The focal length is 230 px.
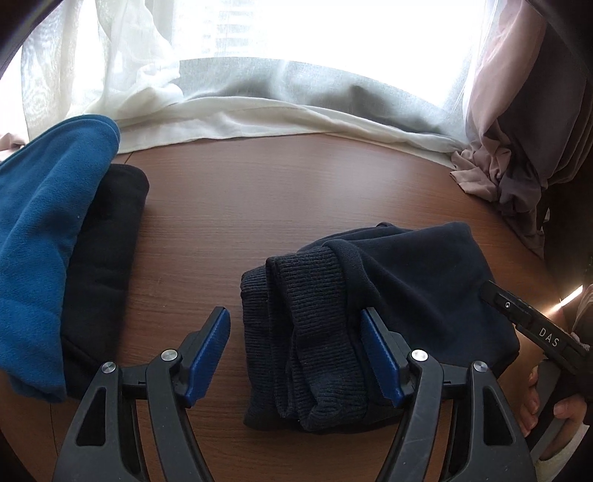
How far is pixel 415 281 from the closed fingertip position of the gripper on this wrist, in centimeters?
8.9

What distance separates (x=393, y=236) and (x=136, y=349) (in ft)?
0.673

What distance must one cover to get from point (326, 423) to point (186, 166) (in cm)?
28.6

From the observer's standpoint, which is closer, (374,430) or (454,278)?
(374,430)

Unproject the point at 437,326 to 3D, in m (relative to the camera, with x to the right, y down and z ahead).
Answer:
(0.103, 0.054, 0.133)

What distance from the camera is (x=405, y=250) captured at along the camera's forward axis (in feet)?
0.487

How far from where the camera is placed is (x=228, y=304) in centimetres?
16.2

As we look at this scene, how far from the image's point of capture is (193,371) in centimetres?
6.5

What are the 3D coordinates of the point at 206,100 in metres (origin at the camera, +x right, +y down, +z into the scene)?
(-0.147, -0.253, 0.299)

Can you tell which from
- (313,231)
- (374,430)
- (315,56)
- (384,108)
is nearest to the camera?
(374,430)

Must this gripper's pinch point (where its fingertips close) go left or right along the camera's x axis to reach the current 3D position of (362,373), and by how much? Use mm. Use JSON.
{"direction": "right", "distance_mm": 34}

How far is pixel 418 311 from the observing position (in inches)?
5.17

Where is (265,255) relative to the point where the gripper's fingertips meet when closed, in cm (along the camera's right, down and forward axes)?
(-2.4, -3.1, 6.2)

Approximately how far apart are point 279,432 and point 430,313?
5.15 inches

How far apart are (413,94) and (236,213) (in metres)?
0.456

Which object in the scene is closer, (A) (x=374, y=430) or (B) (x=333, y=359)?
(B) (x=333, y=359)

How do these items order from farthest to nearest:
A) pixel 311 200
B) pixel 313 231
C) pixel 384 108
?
pixel 384 108 → pixel 311 200 → pixel 313 231

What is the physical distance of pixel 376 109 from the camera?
1.276 ft

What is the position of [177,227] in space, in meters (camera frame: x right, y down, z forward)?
(-0.109, -0.022, 0.192)

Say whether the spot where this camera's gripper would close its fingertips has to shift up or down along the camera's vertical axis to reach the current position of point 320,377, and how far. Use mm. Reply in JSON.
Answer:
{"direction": "down", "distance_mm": 27}

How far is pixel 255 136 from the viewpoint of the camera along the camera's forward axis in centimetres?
30.1

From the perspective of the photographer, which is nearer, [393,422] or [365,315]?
[365,315]

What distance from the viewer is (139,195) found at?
0.167 metres

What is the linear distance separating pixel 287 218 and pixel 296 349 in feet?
0.463

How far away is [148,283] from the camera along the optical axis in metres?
0.157

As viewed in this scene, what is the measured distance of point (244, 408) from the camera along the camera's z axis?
122 mm

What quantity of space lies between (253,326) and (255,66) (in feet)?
1.339
